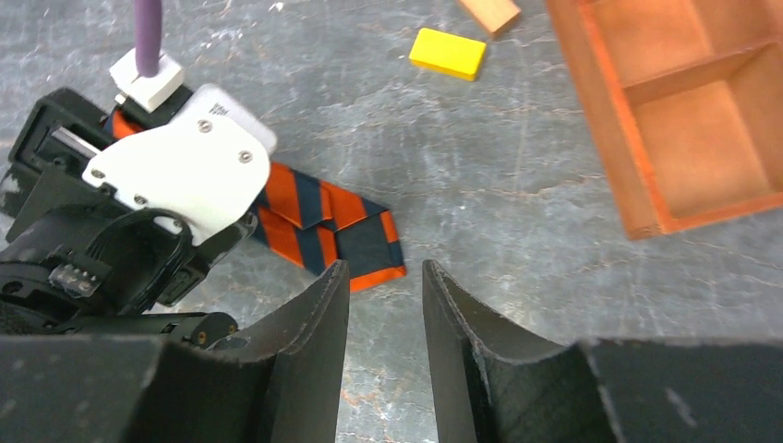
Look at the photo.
the yellow block long side: 5 centimeters
breadth of the yellow block: 3 centimeters
real distance the wooden tray at column 694, row 85 to the yellow block at column 444, row 53: 16 centimeters
camera-to-wooden tray distance: 25 centimeters
the yellow block z-depth: 29 centimeters
